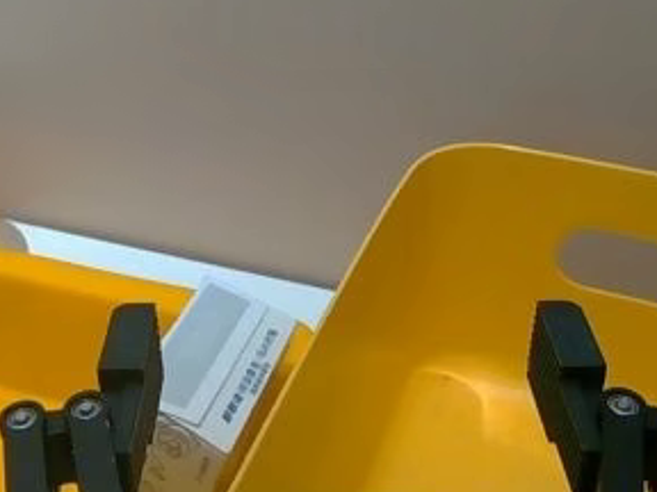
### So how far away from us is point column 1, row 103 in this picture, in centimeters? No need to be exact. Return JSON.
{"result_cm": 47}

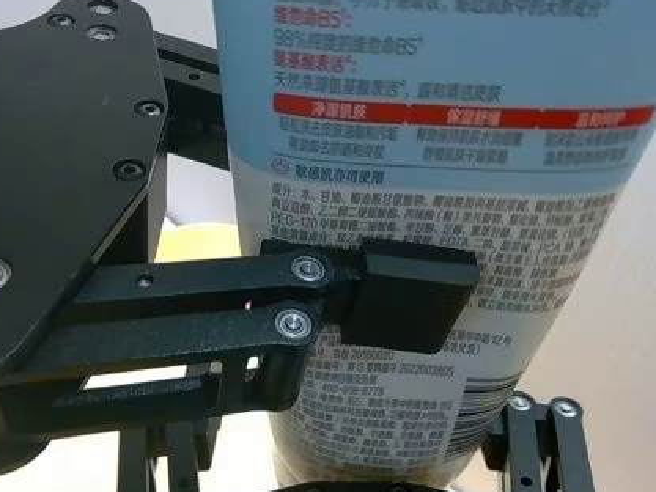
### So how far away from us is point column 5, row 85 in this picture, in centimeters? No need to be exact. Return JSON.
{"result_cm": 10}

